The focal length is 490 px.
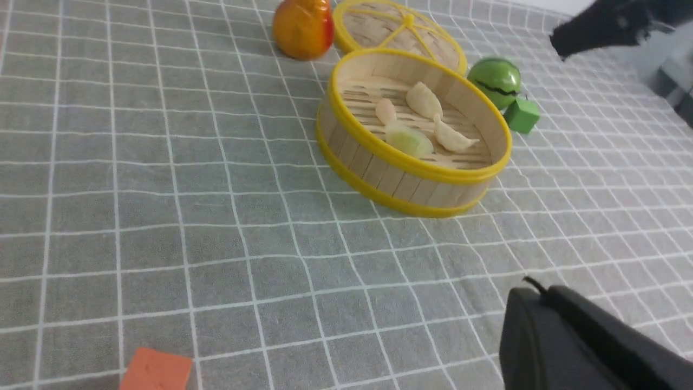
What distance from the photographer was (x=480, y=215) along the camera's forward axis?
0.561 metres

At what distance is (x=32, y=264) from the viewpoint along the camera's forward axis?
0.350 meters

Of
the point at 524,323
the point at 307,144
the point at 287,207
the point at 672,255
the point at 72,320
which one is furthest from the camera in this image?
the point at 672,255

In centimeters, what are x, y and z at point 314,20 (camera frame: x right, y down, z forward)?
(-4.4, -22.5, 61.1)

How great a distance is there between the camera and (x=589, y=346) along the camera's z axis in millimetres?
92

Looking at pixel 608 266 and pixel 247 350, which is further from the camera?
pixel 608 266

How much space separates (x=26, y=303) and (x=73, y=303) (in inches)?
1.12

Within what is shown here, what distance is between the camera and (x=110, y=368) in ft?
1.049

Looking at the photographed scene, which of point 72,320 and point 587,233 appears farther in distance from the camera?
point 587,233

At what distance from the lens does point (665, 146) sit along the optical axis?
0.887 metres

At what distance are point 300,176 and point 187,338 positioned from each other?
0.213m

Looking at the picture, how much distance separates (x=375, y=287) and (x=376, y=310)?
24 millimetres

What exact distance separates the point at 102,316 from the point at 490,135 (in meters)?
0.439

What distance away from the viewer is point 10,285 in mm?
335

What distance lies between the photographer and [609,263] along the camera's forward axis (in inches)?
22.73

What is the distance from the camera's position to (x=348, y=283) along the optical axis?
43.7cm

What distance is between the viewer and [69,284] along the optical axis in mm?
350

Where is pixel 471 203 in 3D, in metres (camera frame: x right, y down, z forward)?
(0.134, 0.003, 0.539)

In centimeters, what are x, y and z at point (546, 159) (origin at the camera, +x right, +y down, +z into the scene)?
(28.0, -6.0, 70.0)

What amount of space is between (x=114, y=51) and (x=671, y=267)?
713 millimetres

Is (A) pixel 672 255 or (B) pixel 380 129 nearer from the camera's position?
(B) pixel 380 129

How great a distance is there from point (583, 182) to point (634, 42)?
1.127 feet

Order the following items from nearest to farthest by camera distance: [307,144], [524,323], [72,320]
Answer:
[524,323]
[72,320]
[307,144]
